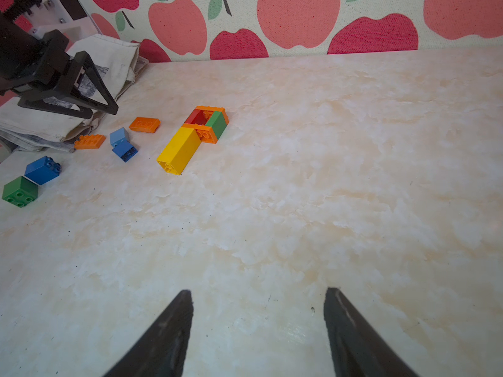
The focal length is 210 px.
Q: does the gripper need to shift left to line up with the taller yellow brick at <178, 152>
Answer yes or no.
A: yes
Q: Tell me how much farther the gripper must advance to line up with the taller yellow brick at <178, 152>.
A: about 27.8 centimetres
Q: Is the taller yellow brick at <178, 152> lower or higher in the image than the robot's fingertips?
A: higher
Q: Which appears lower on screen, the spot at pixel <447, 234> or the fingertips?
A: the fingertips
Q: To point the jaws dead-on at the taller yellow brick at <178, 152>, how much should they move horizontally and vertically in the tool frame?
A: left: 13.6 centimetres / down: 3.0 centimetres
